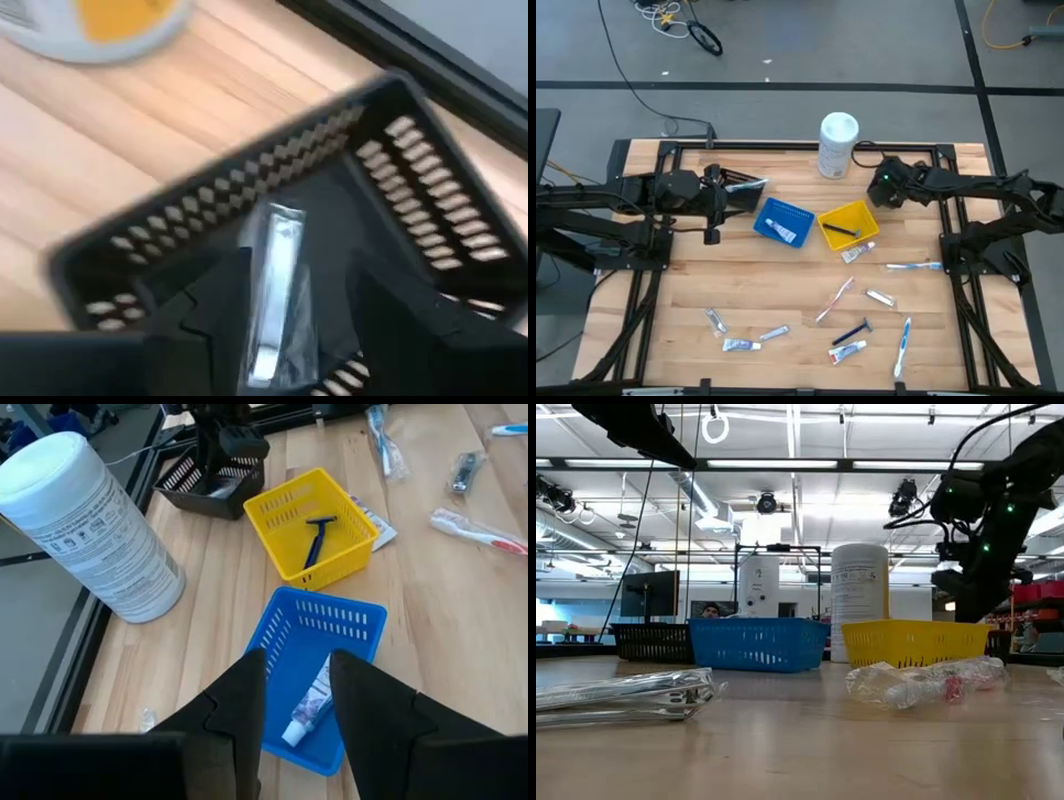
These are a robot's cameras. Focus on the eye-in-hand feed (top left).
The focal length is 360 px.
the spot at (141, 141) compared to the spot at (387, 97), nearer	the spot at (387, 97)
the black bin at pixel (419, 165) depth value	17 cm
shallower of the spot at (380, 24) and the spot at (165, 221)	the spot at (165, 221)
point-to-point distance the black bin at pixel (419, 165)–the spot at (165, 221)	12 cm
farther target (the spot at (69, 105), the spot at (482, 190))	the spot at (69, 105)
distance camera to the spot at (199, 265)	17 cm
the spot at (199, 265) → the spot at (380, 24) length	17 cm
